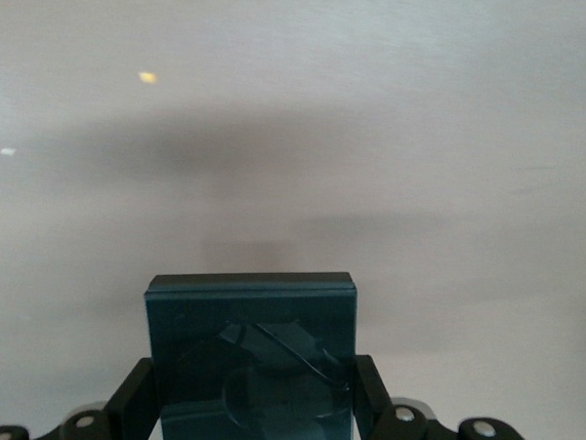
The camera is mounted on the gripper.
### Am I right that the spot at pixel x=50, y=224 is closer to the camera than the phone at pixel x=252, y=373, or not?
no

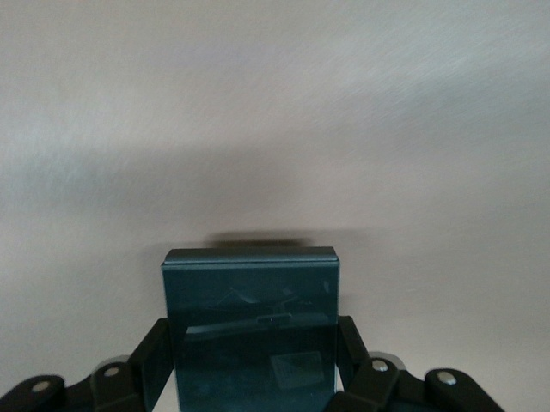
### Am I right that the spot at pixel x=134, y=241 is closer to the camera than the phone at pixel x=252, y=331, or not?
no

